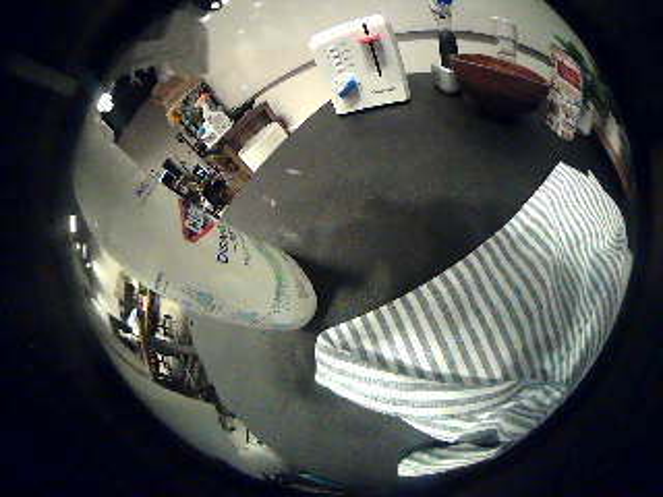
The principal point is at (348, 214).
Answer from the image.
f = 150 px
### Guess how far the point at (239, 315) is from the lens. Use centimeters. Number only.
6.5

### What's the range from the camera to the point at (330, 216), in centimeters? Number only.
17.6

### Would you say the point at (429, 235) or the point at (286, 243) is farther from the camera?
point at (286, 243)

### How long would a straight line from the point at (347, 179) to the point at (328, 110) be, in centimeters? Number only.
28.7

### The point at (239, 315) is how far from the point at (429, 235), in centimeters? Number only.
15.2

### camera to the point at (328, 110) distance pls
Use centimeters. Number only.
36.9

